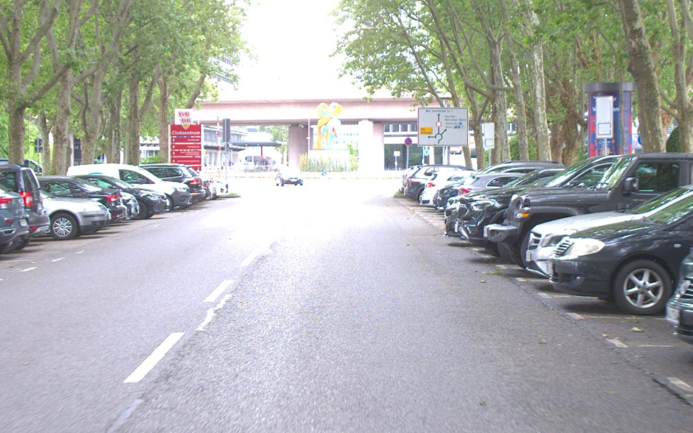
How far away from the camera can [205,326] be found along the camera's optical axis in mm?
14950

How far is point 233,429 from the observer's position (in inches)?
361

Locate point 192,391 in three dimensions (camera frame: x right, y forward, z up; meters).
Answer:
(-1.08, 10.78, -1.21)

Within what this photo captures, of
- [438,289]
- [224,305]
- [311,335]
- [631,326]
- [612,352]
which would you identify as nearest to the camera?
[612,352]

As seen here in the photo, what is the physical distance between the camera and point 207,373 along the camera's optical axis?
11.6 metres

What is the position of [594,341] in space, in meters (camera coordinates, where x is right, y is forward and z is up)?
(2.28, 14.11, -1.14)

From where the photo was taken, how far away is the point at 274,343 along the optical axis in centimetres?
1366

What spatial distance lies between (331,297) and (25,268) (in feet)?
25.6

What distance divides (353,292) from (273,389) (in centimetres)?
823

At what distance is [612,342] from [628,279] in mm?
2320

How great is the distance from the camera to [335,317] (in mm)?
15947

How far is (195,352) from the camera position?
13005 millimetres

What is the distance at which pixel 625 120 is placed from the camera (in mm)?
45654

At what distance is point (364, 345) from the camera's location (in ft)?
44.1

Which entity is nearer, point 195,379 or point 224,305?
point 195,379

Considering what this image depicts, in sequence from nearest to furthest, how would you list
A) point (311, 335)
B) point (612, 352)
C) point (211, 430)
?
point (211, 430) < point (612, 352) < point (311, 335)

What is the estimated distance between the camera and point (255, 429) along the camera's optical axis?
9.17m

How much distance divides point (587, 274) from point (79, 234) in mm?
19891

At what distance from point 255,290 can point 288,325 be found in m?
4.12

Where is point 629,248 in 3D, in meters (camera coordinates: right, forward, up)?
(2.98, 16.18, -0.34)

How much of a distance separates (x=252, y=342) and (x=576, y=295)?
459 cm

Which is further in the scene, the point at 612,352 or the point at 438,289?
the point at 438,289

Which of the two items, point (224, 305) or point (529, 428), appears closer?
point (529, 428)
